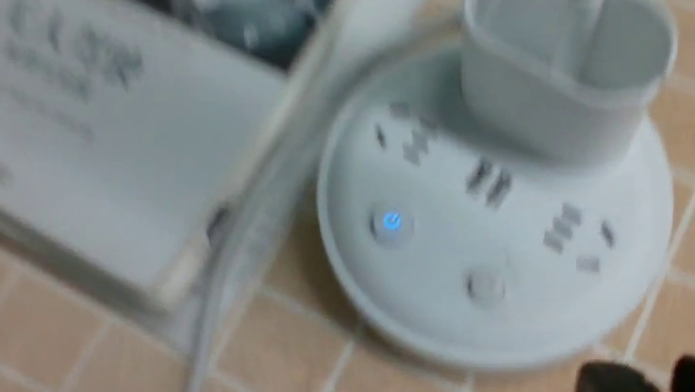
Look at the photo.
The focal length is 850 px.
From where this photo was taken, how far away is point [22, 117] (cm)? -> 35.7 centimeters.
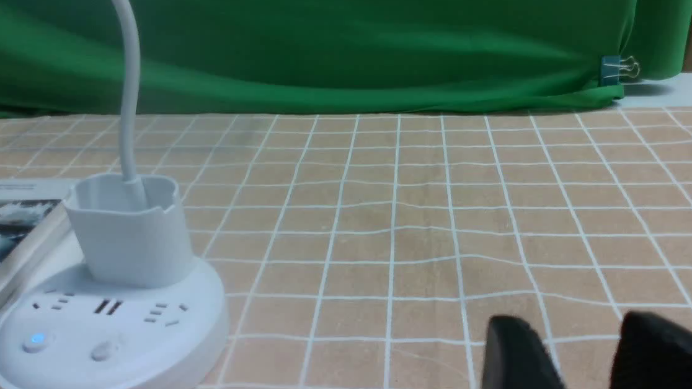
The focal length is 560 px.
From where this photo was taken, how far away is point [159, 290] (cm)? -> 35.7 centimeters.
